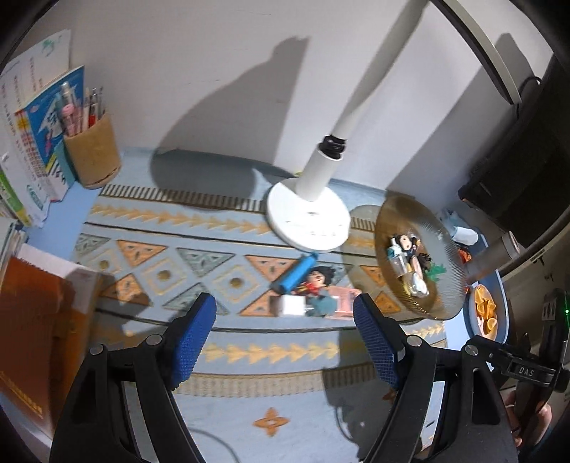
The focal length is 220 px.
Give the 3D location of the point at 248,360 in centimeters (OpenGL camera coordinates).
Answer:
(-4.2, -15.3, -23.8)

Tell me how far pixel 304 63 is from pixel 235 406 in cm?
46.9

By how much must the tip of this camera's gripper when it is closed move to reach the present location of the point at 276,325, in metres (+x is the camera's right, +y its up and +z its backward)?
(-0.008, -0.082, -0.143)

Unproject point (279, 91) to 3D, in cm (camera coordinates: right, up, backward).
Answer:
(-0.6, 22.8, -28.7)

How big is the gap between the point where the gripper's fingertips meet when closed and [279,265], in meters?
0.193

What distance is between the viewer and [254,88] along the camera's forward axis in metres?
0.281

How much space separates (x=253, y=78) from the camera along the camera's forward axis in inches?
10.47

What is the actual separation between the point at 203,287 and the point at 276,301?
0.100 m

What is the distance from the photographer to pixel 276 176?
1.384ft

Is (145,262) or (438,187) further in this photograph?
(438,187)

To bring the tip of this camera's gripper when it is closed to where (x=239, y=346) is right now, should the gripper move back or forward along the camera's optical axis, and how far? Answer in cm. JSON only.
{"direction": "forward", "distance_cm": 11.4}

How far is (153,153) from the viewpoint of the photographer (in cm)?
35.6

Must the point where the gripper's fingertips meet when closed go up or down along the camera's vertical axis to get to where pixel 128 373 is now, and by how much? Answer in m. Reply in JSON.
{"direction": "down", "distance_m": 0.016}

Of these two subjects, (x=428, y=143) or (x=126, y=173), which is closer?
(x=126, y=173)

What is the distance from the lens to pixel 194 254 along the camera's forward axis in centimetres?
29.1

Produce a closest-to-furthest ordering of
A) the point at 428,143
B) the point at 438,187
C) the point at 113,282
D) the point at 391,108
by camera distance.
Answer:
1. the point at 113,282
2. the point at 391,108
3. the point at 428,143
4. the point at 438,187

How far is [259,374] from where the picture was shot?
23.1 centimetres

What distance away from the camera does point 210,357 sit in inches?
8.90

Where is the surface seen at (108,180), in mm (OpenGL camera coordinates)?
(-317, 103, -295)

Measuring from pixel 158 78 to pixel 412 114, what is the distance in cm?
44.2

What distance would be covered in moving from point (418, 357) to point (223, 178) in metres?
0.389

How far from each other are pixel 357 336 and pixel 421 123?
15.81 inches

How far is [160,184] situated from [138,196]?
0.046 m

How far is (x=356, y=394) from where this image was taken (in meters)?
0.244

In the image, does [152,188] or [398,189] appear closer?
[152,188]

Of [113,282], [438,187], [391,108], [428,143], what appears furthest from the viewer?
[438,187]

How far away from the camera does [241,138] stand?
1.183 feet
